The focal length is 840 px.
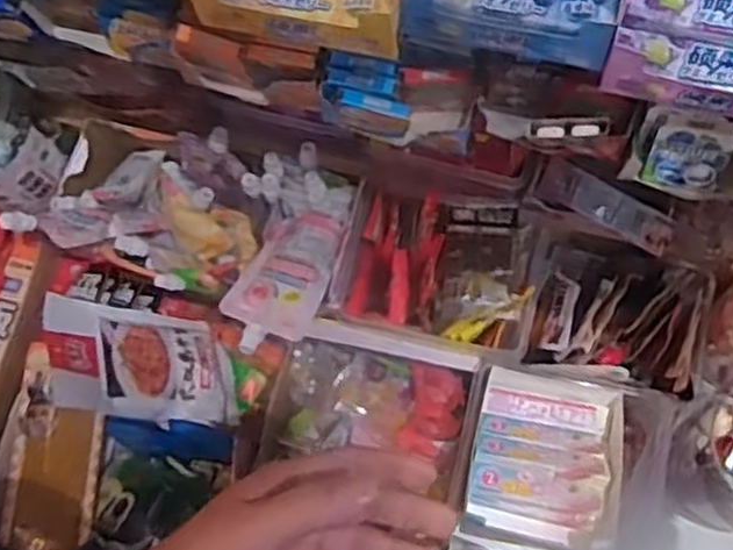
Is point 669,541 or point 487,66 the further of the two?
point 669,541

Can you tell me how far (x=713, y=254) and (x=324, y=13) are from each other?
515mm

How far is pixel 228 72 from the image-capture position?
65.1 centimetres

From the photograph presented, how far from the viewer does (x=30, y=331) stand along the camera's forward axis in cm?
84.4

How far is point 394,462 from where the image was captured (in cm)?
43.6

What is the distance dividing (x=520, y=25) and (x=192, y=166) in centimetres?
52.4

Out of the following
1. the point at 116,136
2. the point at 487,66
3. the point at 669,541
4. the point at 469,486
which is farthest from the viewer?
the point at 116,136

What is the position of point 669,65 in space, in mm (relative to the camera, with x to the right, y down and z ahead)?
(186, -128, 501)

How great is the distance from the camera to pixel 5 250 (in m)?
0.886

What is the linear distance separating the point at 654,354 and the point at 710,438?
104 mm

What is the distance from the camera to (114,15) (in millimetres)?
647

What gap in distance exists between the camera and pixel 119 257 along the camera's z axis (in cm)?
88.7

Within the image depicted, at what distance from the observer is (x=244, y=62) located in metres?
0.635

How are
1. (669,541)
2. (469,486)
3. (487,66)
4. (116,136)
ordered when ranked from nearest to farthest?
(487,66), (469,486), (669,541), (116,136)

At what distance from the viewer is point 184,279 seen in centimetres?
83.7

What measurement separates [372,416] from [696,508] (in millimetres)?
349

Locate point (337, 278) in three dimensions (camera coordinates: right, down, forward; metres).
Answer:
(-0.027, 0.004, 0.853)

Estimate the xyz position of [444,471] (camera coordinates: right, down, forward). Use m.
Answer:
(0.079, 0.196, 0.830)

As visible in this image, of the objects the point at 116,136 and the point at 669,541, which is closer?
the point at 669,541

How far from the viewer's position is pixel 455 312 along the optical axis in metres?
0.845

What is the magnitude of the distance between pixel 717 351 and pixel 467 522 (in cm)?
32.3

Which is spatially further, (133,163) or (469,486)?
(133,163)

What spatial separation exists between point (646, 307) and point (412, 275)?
0.807ft
